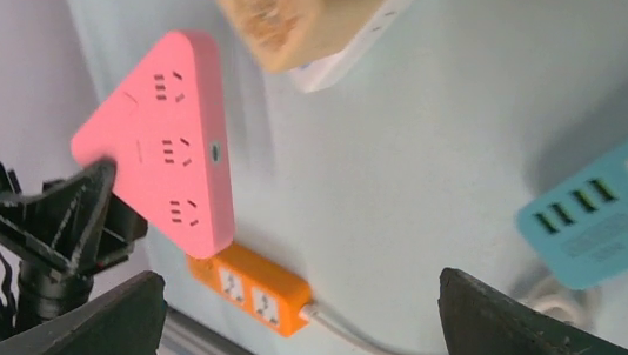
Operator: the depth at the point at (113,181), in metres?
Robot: 0.364 m
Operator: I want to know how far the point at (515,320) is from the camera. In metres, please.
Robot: 0.099 m
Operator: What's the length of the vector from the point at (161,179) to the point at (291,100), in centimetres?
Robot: 11.4 cm
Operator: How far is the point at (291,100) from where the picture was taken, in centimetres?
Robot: 38.9 cm
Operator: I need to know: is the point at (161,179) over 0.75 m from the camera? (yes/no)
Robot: no
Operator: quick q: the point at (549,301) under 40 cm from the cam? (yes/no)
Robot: yes
